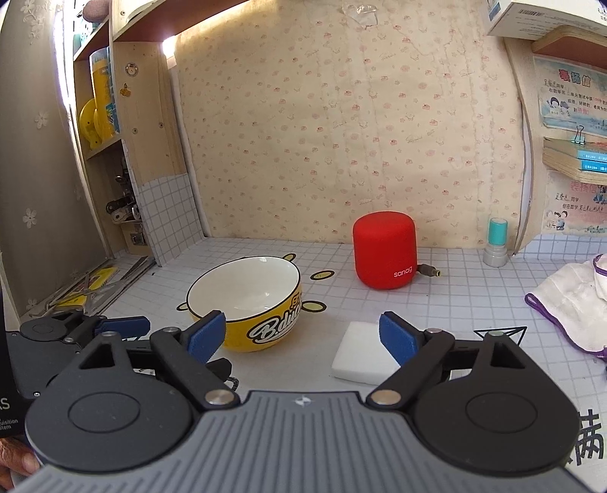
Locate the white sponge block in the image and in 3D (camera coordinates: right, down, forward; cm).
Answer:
[364,357], at (5.1, 9.2, 22.3)

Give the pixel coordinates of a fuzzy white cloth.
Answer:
(569,300)

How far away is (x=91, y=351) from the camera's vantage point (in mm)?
65

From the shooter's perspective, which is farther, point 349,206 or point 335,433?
point 349,206

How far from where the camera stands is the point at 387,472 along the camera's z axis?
3.5 centimetres

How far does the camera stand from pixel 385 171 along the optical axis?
0.392 metres

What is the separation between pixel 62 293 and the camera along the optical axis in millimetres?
420

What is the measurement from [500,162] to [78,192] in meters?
0.804

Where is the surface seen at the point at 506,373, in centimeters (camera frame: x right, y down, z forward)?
(5.5, 3.4, 5.7)

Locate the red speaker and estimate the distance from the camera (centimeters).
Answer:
(384,250), 30.9 centimeters

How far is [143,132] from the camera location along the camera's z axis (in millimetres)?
434

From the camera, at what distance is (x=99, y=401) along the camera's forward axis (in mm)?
45

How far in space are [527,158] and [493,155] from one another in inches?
2.16

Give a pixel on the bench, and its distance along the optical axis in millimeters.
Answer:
(455,303), 286 millimeters

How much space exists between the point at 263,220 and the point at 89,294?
0.367 meters

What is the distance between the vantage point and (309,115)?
15.57 inches

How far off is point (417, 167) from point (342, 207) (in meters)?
0.139

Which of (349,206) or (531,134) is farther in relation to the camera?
(349,206)

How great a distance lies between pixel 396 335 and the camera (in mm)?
106

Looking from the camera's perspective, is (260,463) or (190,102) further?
(190,102)

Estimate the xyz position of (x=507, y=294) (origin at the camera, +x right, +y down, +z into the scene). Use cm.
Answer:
(24.4, 5.7, 27.3)
